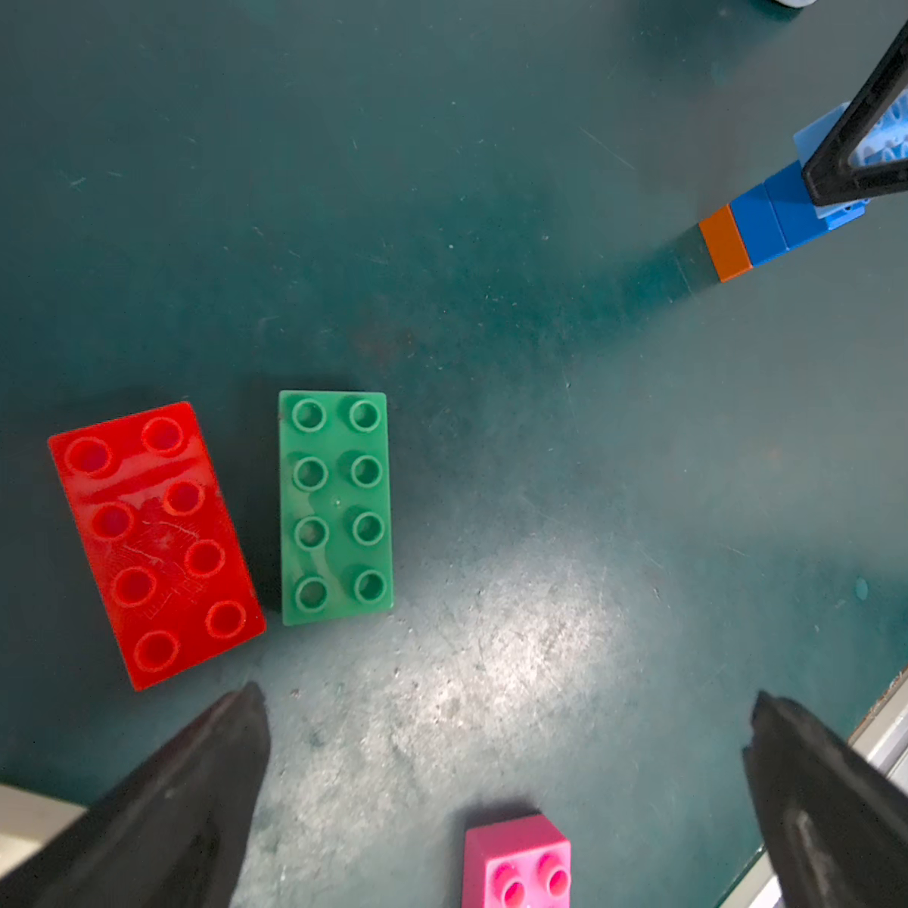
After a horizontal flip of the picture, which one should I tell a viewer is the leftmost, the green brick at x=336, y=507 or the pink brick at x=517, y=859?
the pink brick
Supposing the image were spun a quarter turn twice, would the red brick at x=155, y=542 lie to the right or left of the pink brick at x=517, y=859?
right
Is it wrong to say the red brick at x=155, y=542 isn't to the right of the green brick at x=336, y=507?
no
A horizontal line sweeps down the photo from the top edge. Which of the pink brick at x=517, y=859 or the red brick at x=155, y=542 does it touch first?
the red brick
